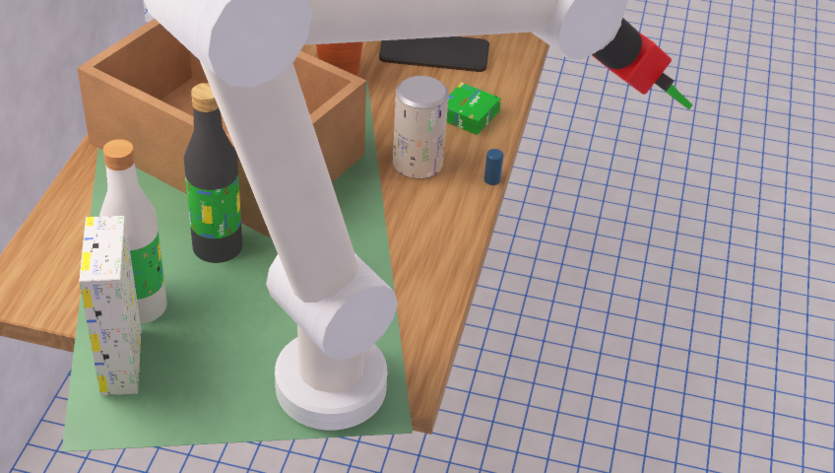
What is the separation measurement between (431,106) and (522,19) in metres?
0.390

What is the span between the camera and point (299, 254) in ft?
3.845

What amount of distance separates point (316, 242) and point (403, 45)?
0.747 metres

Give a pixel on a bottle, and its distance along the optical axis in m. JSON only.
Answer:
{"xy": [212, 183], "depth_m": 1.430}

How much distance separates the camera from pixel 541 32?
1242 mm

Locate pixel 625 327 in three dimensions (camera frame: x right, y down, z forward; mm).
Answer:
(423, 185, 2581)

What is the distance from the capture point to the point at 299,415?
1332mm

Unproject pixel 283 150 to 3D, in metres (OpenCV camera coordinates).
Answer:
(-0.112, -0.072, 1.062)

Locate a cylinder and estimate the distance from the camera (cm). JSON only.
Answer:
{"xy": [493, 167], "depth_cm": 162.2}

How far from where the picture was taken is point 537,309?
2.605 metres

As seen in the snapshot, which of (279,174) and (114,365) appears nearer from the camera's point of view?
(279,174)

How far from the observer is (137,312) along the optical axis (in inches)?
54.95

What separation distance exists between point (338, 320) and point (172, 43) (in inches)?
25.11

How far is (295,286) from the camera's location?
122.7 centimetres

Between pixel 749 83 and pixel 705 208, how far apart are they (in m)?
0.524

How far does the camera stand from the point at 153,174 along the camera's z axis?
162.1 centimetres

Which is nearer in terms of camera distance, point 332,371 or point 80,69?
point 332,371

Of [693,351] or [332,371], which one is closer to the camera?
[332,371]

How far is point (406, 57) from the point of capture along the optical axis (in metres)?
1.829
